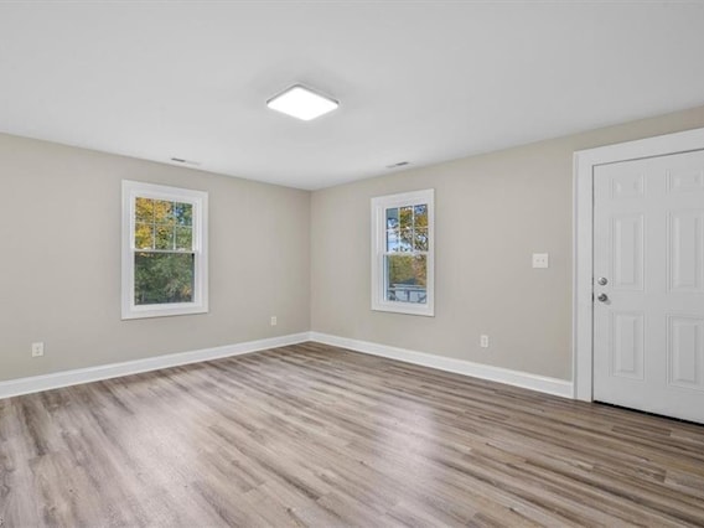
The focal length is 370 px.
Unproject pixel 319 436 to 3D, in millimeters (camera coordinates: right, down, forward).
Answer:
(-239, 1252, 2688)

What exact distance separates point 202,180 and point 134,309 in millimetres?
1815

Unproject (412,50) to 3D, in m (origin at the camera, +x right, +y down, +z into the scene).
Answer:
(0.35, -1.25, 2.17)

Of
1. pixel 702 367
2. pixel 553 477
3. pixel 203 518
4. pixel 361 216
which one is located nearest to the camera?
pixel 203 518

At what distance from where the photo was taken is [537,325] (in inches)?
148

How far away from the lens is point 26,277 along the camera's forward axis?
11.7 feet

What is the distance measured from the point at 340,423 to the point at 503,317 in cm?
213

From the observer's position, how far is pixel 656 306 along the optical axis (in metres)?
3.12

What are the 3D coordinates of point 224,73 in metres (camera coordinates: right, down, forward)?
(-0.83, -1.25, 2.43)

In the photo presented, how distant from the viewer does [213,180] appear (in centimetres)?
497

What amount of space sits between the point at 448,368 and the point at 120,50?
417 centimetres

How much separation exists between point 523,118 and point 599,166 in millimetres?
880

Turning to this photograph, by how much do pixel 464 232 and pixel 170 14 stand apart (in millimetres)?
3440

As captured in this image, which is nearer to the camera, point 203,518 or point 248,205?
point 203,518

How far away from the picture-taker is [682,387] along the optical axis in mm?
2987

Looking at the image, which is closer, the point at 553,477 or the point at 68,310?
the point at 553,477

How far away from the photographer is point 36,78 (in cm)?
245

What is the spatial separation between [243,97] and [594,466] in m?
3.41

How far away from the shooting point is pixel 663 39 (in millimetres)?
2093

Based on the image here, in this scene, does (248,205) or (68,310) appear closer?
(68,310)

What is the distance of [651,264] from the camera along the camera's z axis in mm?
3135

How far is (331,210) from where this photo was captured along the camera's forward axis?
5.84 m

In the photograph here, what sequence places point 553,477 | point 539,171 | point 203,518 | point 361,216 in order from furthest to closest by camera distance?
point 361,216 → point 539,171 → point 553,477 → point 203,518
